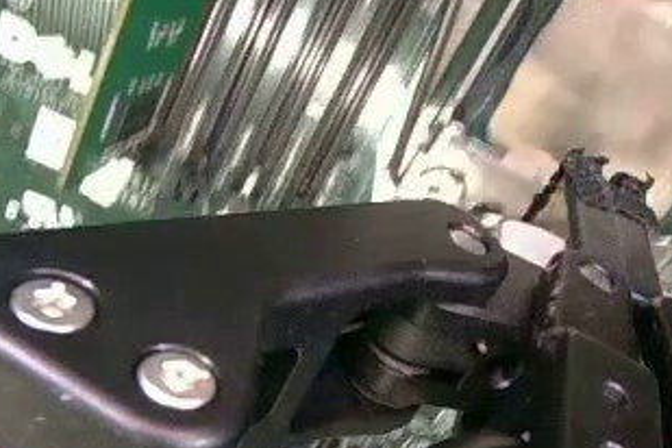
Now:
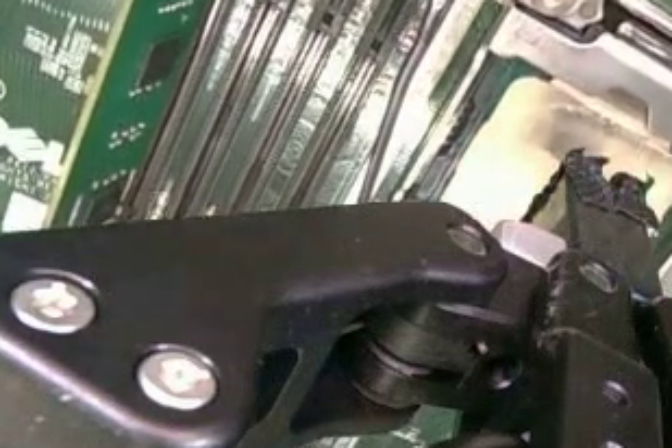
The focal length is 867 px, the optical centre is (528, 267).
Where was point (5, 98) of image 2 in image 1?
[33, 5]
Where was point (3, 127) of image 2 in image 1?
[30, 35]
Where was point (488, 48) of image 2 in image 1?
out of view
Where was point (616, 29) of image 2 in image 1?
out of view
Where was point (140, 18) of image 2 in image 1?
out of view
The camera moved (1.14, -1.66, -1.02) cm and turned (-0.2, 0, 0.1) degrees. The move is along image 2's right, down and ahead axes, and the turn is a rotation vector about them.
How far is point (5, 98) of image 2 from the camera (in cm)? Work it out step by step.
In image 1: (33, 5)
Lens distortion: too large to triangulate
Depth ≈ 17.4 cm
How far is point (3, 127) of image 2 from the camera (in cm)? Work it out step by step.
In image 1: (30, 35)
Lens distortion: too large to triangulate
Depth ≈ 17.7 cm
